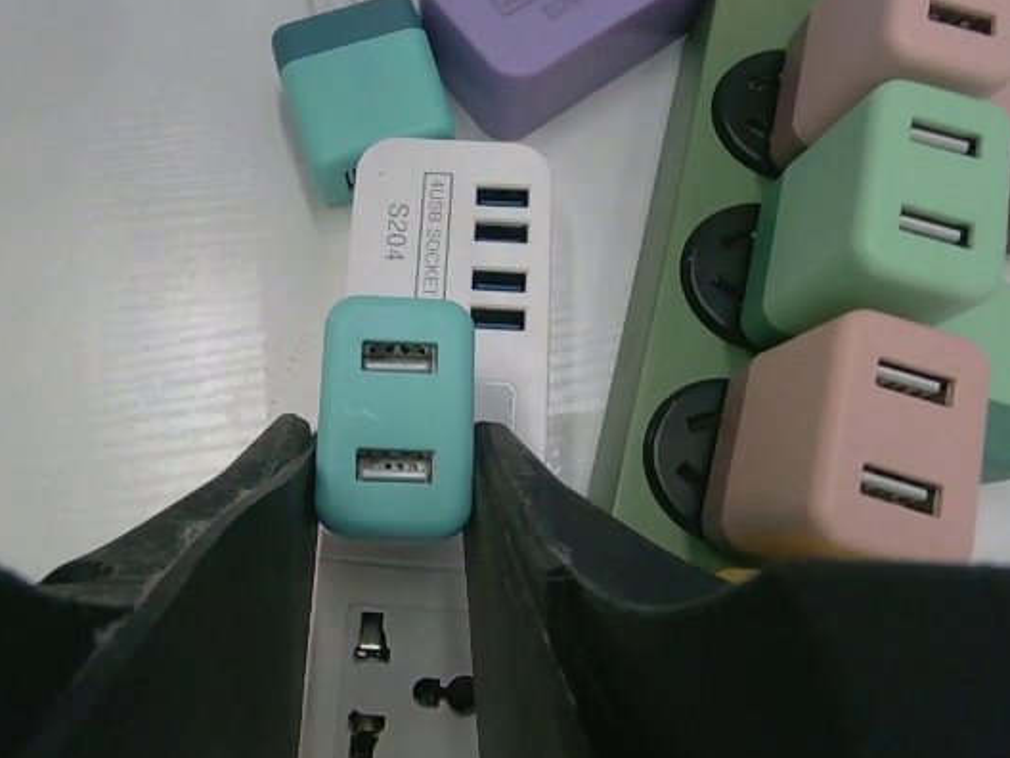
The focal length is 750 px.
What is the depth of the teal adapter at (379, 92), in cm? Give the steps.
Physical size ≈ 4.0 cm
Edges: (293, 120), (439, 74)
Apparent size = √((439 - 293)² + (120 - 74)²) = 153 px
Distance from the camera = focal length × physical size / apparent size = 750 × 4.0 / 153 = 19.6 cm
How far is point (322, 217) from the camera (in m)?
0.21
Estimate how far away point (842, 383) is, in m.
0.12
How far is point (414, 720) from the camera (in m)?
0.15
